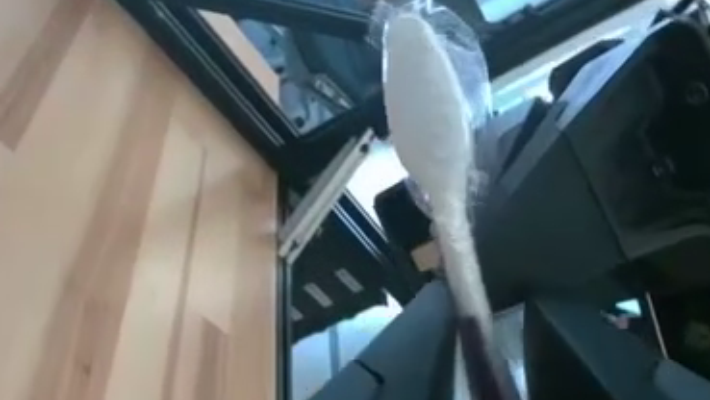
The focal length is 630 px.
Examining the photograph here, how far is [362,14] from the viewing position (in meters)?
0.55

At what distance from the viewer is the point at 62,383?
31.0 centimetres

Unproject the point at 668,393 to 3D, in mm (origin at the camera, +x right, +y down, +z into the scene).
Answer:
(33, 20, 62)

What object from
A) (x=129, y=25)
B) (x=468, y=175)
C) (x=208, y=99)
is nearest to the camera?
(x=468, y=175)

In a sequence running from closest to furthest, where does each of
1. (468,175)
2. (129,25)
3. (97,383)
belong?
(468,175) < (97,383) < (129,25)

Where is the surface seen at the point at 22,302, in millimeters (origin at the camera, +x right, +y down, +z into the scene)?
(-153, 48, 312)

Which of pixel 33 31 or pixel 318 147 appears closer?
pixel 33 31

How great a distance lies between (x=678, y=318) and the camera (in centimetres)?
15.9

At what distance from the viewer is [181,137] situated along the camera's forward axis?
20.19 inches

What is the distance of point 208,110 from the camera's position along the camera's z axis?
576mm

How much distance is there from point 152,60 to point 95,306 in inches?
9.81

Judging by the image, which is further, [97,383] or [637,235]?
[97,383]

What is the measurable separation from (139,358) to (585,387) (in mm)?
332

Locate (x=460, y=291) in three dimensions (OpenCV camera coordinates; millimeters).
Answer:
(16, 14, 95)

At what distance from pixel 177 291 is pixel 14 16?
19.5 centimetres

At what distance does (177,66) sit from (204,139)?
0.07 m

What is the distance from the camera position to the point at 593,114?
0.13 meters

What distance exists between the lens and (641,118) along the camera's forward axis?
0.444 feet

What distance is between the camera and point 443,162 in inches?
3.82

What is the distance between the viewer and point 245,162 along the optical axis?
0.60m

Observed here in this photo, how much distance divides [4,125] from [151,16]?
0.21 meters

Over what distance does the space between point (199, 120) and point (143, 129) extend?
8.6 cm

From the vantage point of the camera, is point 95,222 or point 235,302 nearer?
point 95,222
